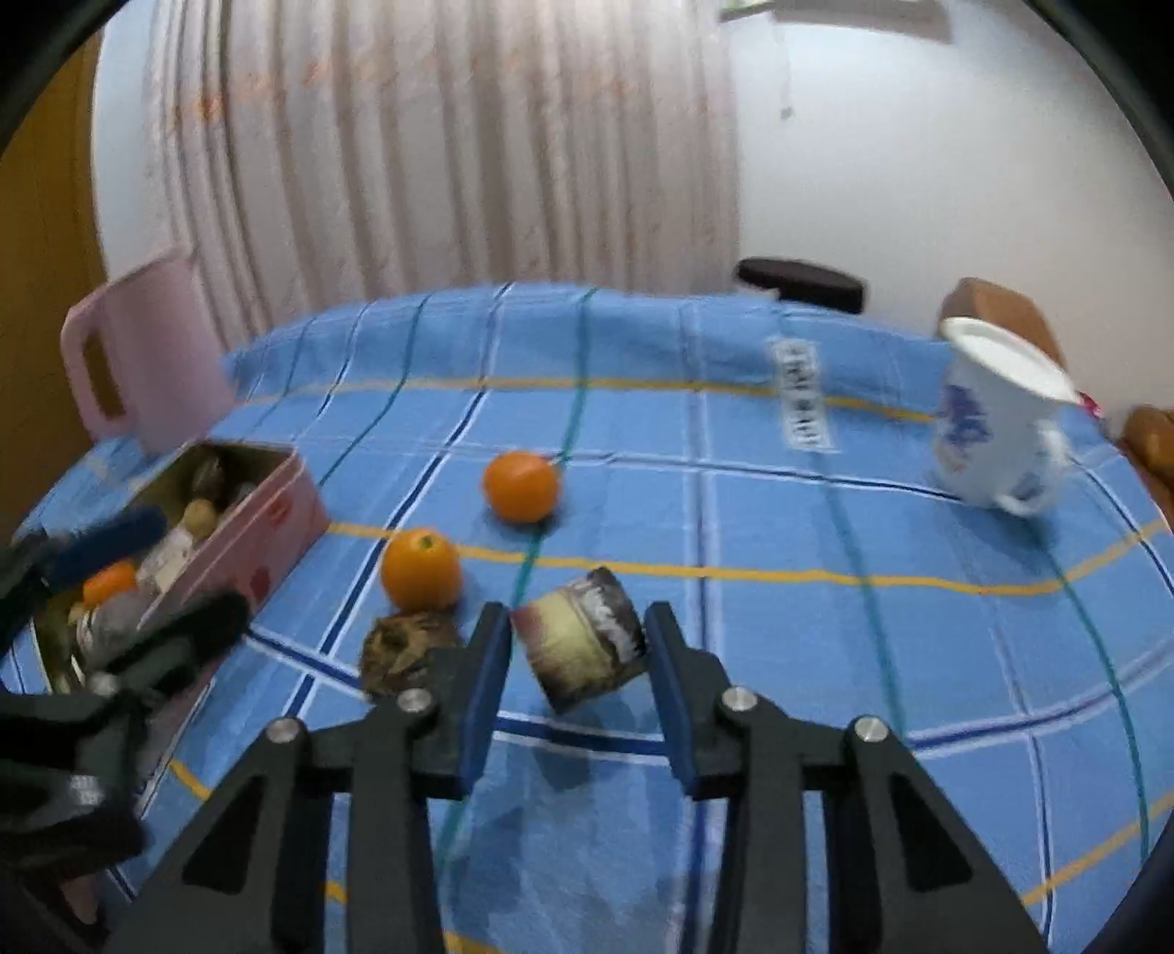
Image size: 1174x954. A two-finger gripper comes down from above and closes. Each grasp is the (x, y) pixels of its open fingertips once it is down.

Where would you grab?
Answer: [[452, 506], [594, 481]]

